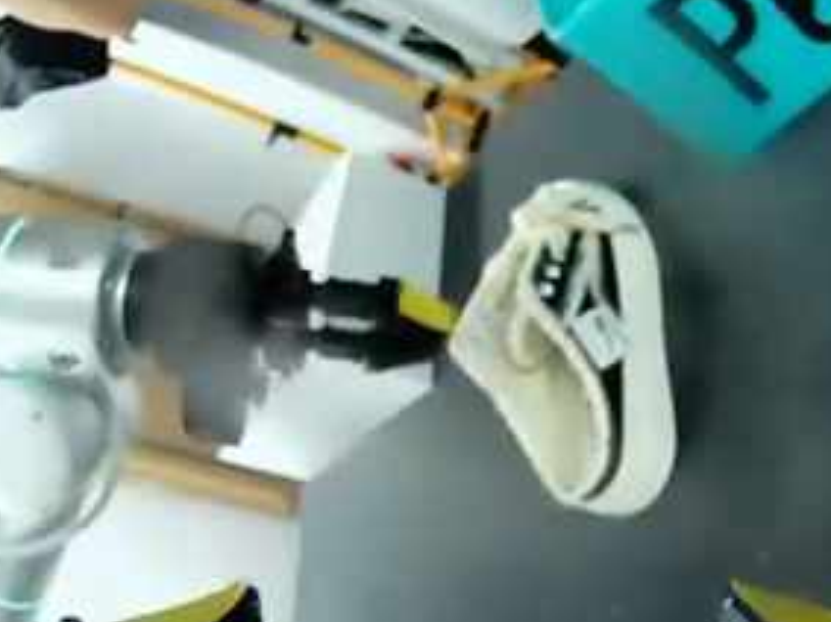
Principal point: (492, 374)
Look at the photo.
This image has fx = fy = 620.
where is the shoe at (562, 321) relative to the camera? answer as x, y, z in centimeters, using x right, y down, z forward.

4.1, -3.2, 35.7

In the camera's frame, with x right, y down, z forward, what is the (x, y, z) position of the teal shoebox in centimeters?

14.4, -19.8, 28.3

